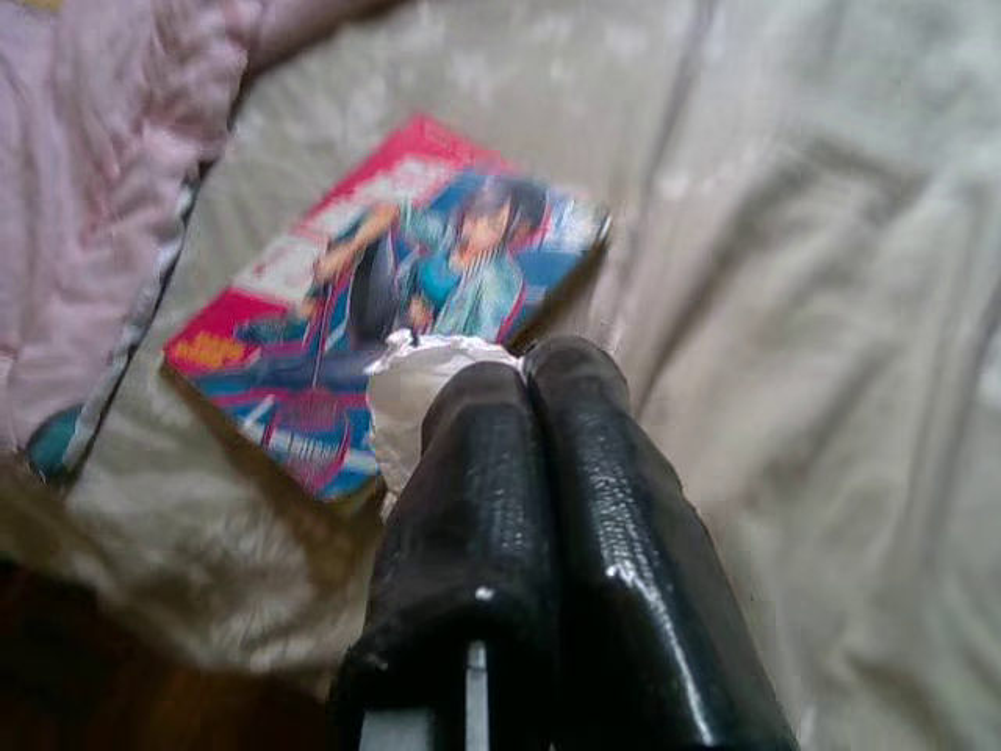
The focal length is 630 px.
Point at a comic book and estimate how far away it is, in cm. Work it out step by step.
Pixel: (435, 241)
Endpoints: (245, 435), (514, 171)
Size in pixels = sqrt((514 - 245)**2 + (435 - 171)**2) = 377 px
Real size ~ 20.5 cm
Depth = focal length * real size / size in pixels = 630 * 20.5 / 377 = 34.3 cm
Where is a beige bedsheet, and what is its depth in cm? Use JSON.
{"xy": [793, 155], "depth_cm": 36.2}
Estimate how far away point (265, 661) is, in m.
0.294
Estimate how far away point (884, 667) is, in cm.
26.4
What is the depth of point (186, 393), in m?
0.321
